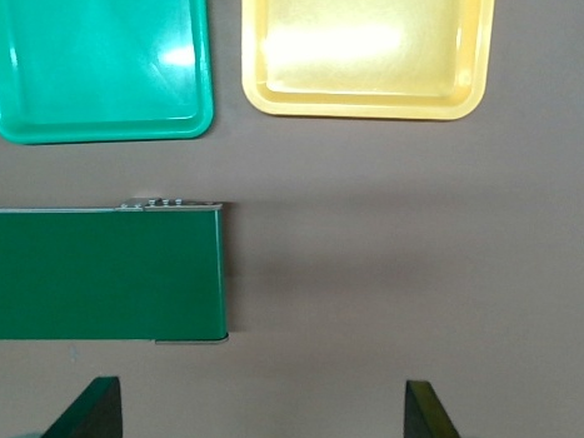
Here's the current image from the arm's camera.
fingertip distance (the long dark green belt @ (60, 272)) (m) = 0.445
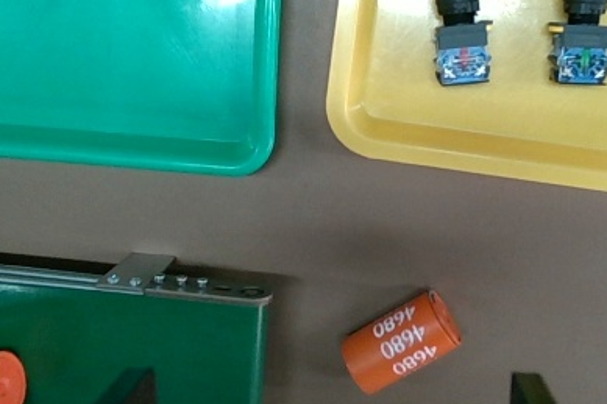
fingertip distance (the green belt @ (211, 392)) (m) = 0.283
